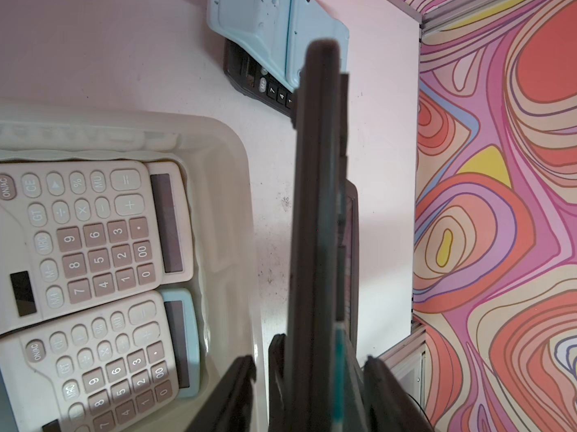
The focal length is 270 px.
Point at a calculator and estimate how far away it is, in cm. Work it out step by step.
Location: (40, 241)
Edge pixels: (50, 162), (54, 317)
Apparent size = √((54 - 50)² + (317 - 162)²) = 155 px
Real size ≈ 11.9 cm
Distance = focal length · real size / apparent size = 270 · 11.9 / 155 = 20.7 cm
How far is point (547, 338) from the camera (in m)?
0.549
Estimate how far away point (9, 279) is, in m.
0.206
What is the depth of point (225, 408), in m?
0.072
